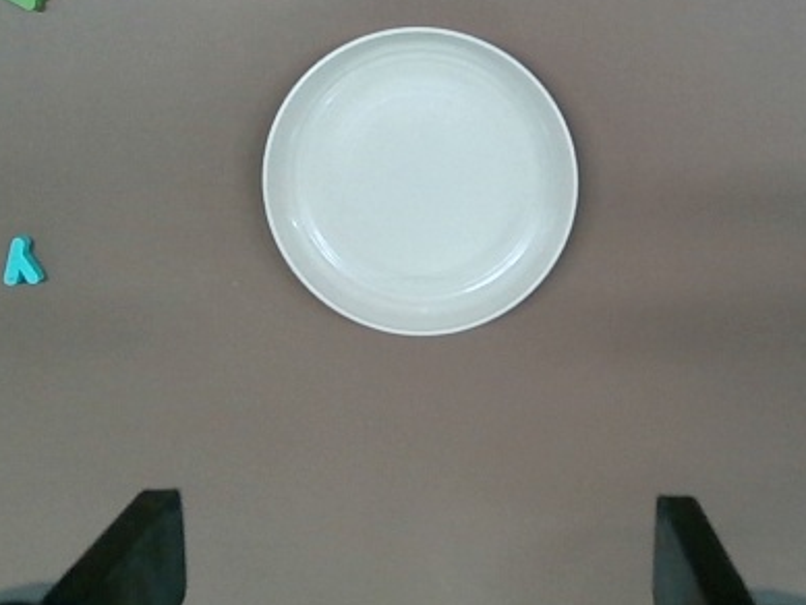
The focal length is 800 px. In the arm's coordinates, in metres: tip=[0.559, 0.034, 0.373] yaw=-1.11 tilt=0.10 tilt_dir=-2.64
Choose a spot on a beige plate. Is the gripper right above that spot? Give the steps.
Beige plate: pixel (423, 183)
Where the gripper would land: (454, 188)
Offset right in the picture: about -0.019 m
Offset up in the picture: about 0.004 m
Picture right, in the arm's axes = (cos(yaw), sin(yaw)) = (cos(-1.11), sin(-1.11)) = (0.445, -0.896)
Picture up, in the arm's axes = (-sin(yaw), cos(yaw)) = (0.896, 0.445)
Move = offset right * picture right + offset up * picture up = -0.019 * (0.445, -0.896) + 0.004 * (0.896, 0.445) = (-0.005, 0.019) m
New position = tip + move = (0.559, 0.034) + (-0.005, 0.019) = (0.554, 0.053) m
Distance to move = sqrt((-0.005)^2 + 0.019^2) = 0.01965 m
Lined up (within 0.02 m)? 0.01965 < 0.02, so yes
